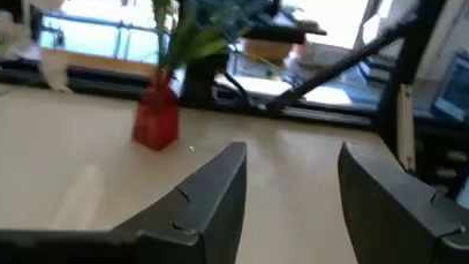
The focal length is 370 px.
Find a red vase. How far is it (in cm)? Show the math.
Pixel: (157, 114)
Endpoints: (155, 76), (155, 150)
Size in pixels = 150 - 76 = 74 px
Real size ≈ 10.6 cm
Distance from the camera = focal length * real size / size in pixels = 370 * 10.6 / 74 = 53.0 cm
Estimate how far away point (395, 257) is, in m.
0.068
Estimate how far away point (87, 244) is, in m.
0.035
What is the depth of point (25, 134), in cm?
50.5
